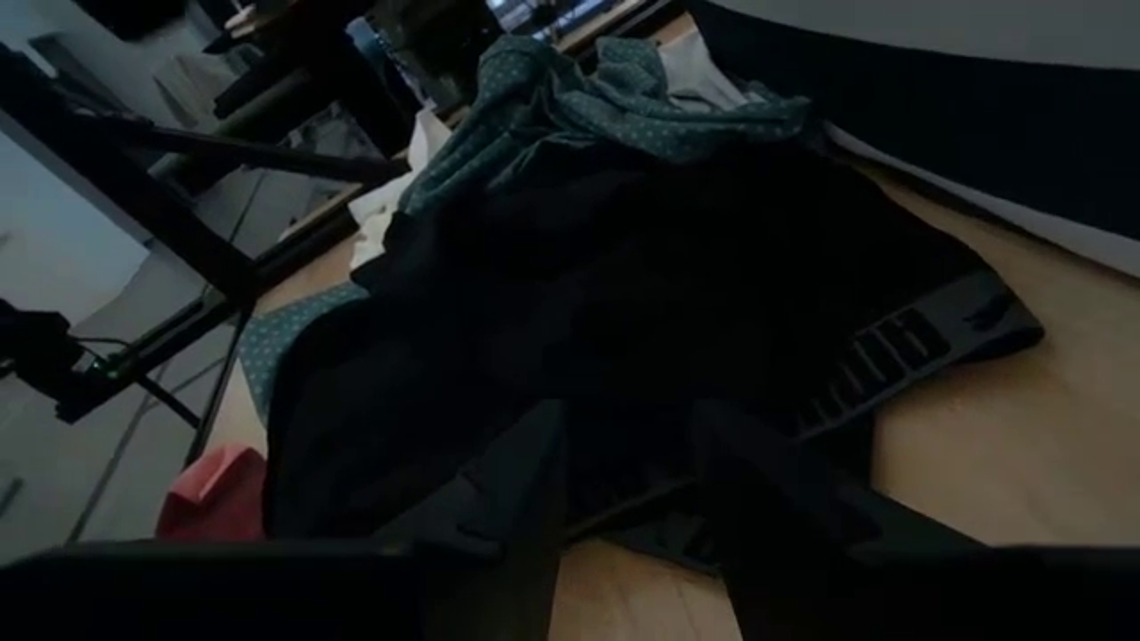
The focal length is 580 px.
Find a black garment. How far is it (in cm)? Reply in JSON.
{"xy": [635, 287], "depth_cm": 23.9}
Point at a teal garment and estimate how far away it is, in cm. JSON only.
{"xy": [544, 107], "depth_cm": 39.5}
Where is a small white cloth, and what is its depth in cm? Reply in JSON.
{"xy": [374, 207], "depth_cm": 57.1}
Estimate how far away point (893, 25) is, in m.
0.20
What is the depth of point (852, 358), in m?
0.22
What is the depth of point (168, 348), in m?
0.70
